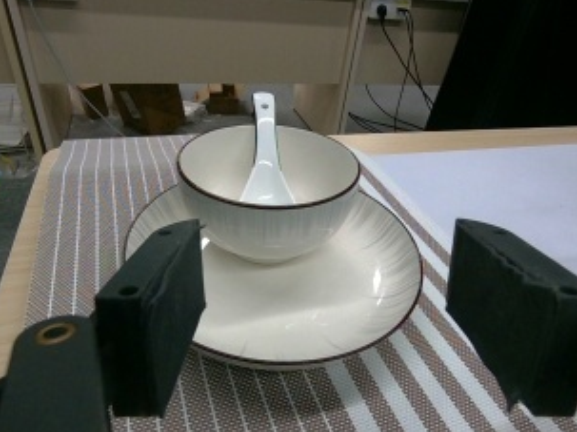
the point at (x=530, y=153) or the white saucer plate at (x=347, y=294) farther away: point at (x=530, y=153)
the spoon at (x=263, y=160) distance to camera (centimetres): 29.3
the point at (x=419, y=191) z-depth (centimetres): 39.4
